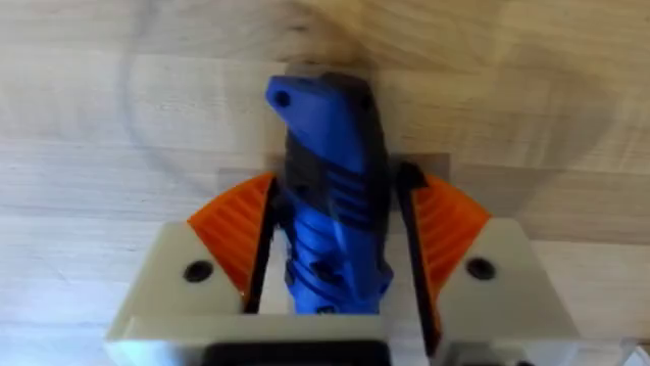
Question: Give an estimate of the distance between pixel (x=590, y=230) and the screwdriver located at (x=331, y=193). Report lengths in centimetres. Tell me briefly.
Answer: About 16.5 centimeters, straight-line.

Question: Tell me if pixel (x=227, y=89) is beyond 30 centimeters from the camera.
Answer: No.

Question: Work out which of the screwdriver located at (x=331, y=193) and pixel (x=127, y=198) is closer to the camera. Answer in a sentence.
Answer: I'd say the screwdriver located at (x=331, y=193).

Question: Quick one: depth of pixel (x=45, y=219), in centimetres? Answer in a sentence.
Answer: I'd estimate 21.8 centimeters.

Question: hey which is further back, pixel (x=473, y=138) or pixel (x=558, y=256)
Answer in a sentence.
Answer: Pixel (x=558, y=256) is the farther one.

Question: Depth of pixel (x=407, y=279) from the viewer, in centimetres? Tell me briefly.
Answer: 24.1 centimeters, roughly.

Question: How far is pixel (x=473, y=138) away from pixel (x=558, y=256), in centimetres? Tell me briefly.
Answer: Best guess: 10.4 centimeters.

